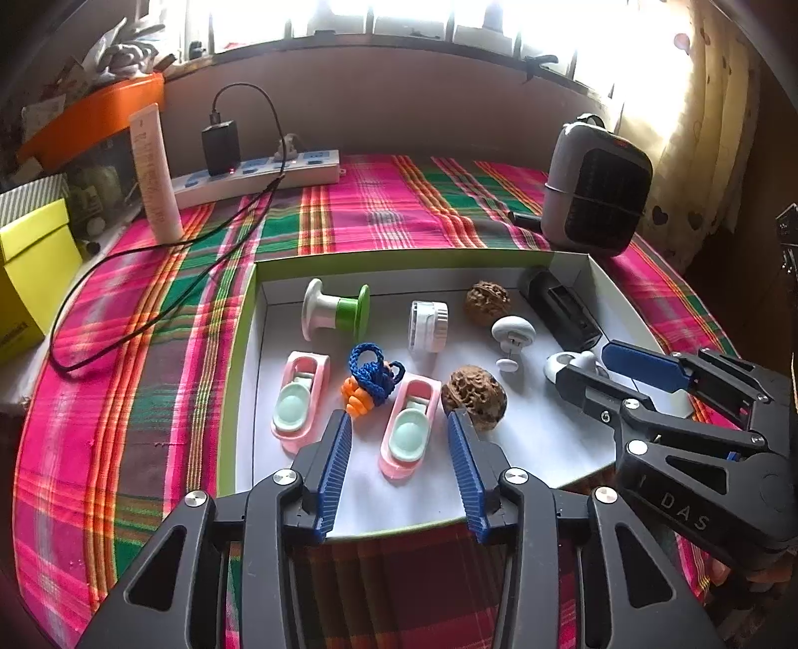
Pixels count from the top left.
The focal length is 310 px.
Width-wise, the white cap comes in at 0.019 meters.
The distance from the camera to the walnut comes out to 0.127 meters.
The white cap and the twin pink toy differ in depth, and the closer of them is the twin pink toy.
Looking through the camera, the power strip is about 0.298 meters away.
